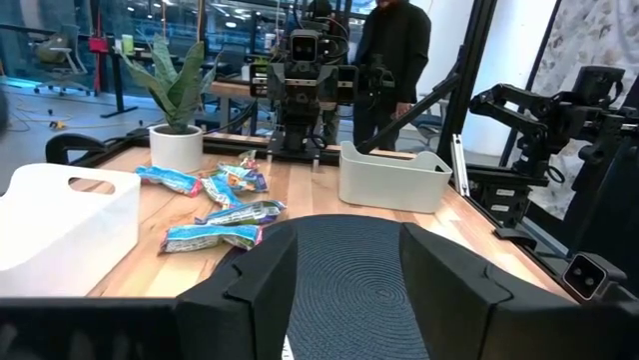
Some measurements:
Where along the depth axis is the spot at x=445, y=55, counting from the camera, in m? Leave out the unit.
3.522
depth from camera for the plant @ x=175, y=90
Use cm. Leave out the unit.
56.1
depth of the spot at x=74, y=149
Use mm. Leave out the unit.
607
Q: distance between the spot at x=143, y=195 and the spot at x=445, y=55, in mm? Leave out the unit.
3711
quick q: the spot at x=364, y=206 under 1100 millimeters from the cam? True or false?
True.
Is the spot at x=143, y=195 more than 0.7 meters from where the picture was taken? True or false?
False.
